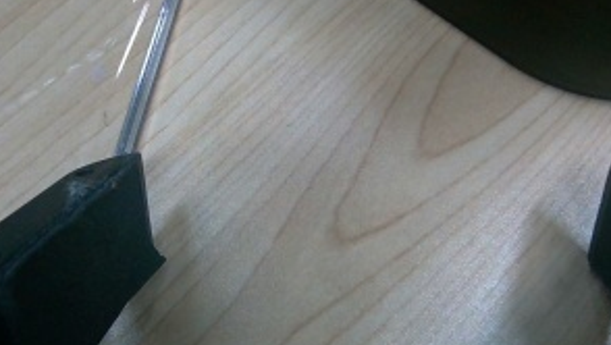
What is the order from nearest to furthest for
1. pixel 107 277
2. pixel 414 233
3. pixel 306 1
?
pixel 107 277 → pixel 414 233 → pixel 306 1

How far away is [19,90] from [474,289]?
0.117 metres

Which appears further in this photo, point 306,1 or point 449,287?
point 306,1

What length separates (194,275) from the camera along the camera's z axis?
0.311ft

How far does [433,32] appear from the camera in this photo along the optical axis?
117 millimetres

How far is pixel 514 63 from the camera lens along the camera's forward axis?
11.1 centimetres

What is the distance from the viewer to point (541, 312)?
0.089m

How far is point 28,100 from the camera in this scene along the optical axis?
0.370 ft

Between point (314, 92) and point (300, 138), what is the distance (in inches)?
0.52

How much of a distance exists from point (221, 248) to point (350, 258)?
2.7 centimetres

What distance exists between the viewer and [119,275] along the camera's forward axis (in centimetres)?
7.7

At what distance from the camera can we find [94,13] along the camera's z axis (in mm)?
123

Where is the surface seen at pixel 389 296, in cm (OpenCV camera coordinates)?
(1.7, 2.5, 9.1)

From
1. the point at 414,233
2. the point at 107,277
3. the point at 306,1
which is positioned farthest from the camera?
the point at 306,1

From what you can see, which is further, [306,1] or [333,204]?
[306,1]

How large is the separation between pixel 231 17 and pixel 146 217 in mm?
63

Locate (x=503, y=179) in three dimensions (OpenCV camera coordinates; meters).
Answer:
(0.045, 0.002, 0.100)

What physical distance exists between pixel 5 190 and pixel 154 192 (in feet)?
0.110

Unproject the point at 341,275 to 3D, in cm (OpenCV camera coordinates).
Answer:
(0.8, 2.1, 9.4)

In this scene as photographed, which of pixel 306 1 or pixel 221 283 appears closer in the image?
pixel 221 283

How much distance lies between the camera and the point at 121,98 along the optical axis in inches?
4.41

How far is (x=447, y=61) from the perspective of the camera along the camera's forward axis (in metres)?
0.113

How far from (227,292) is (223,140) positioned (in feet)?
0.114
